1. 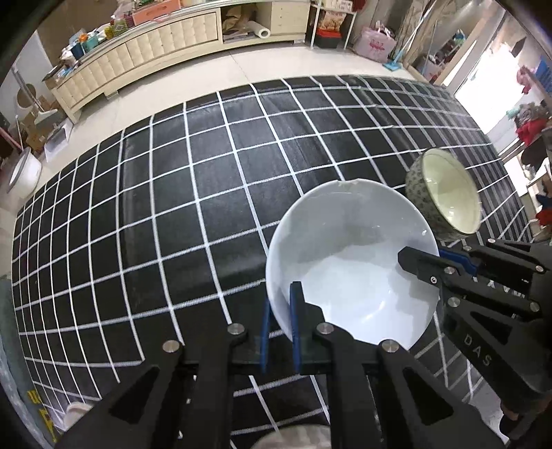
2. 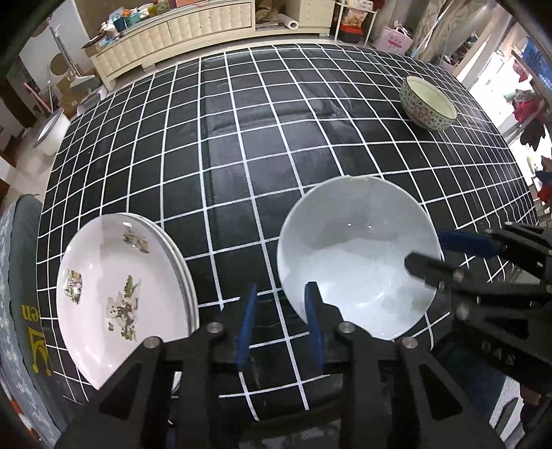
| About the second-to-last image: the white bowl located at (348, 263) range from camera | 150 mm |
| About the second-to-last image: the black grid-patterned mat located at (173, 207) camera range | 194 mm |
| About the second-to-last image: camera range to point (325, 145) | 229 mm |
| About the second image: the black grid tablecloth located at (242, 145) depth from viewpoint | 230 mm |
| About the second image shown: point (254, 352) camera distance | 168 mm |
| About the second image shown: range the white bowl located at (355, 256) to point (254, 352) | 122 mm |
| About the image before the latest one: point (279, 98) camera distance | 251 mm |
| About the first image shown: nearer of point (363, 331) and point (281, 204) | point (363, 331) |
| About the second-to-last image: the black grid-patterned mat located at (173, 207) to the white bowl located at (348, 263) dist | 172 mm |
